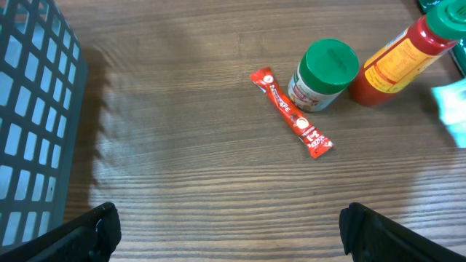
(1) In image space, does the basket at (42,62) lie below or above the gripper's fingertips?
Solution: Above.
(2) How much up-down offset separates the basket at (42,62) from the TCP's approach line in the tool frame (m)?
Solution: 0.030 m up.
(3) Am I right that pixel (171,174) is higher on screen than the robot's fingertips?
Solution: Yep.
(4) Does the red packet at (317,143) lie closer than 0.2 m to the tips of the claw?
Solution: Nope.
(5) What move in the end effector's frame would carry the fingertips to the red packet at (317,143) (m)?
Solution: 0.116 m right / 0.084 m down / 0.214 m forward.
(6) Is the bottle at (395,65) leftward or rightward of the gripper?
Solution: Right.
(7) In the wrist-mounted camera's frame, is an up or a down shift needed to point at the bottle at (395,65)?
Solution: Up.
